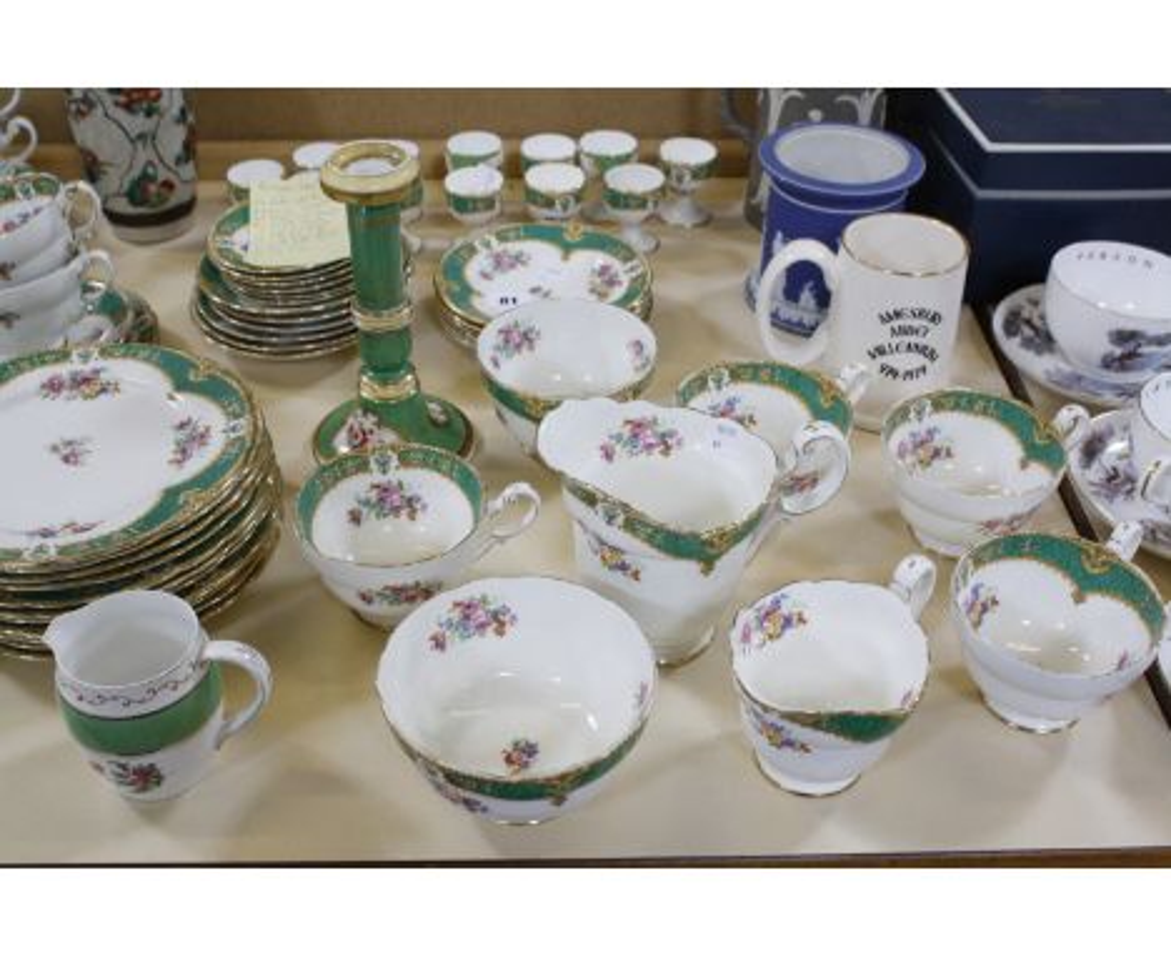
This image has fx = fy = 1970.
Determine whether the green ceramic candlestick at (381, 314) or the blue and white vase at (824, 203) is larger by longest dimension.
The green ceramic candlestick.

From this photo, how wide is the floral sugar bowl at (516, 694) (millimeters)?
114 mm.

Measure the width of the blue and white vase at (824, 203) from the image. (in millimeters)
82 mm.

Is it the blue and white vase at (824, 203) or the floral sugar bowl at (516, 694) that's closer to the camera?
The floral sugar bowl.

